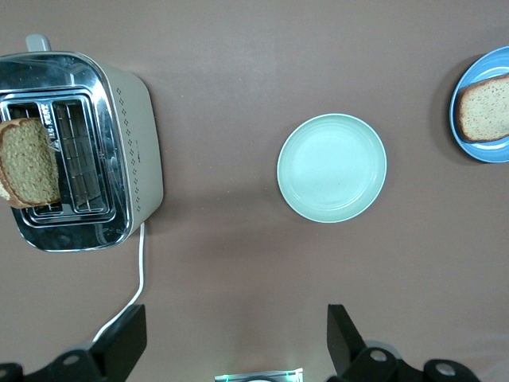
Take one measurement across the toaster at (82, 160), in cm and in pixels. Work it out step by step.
Physical span ≈ 24.4 cm
Opposite edges: (69, 52), (94, 249)
Apparent span = √((94 - 69)² + (249 - 52)²) = 199 px
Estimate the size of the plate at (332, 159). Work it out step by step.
Physical span ≈ 19.8 cm
Opposite edges: (277, 168), (386, 168)
Apparent span = 386 - 277 = 109 px
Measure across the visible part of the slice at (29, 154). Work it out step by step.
Physical span ≈ 10.6 cm
Opposite edges: (29, 118), (29, 206)
Apparent span = 206 - 118 = 88 px
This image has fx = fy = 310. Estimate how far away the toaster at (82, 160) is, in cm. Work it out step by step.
Depth = focal length × physical span / apparent span = 310 × 24.4 / 199 = 38.0 cm
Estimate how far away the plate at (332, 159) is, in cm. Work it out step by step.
Depth = focal length × physical span / apparent span = 310 × 19.8 / 109 = 56.3 cm
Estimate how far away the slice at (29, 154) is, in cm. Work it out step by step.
Depth = focal length × physical span / apparent span = 310 × 10.6 / 88 = 37.3 cm
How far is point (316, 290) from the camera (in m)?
0.632
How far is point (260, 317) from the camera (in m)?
0.643
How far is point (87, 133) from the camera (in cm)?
37.3
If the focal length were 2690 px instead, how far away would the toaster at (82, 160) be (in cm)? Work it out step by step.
Depth = focal length × physical span / apparent span = 2690 × 24.4 / 199 = 329.8 cm
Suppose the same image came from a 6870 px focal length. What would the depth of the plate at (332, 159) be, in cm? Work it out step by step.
Depth = focal length × physical span / apparent span = 6870 × 19.8 / 109 = 1247.9 cm
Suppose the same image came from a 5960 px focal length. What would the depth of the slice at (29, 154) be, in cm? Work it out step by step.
Depth = focal length × physical span / apparent span = 5960 × 10.6 / 88 = 717.9 cm
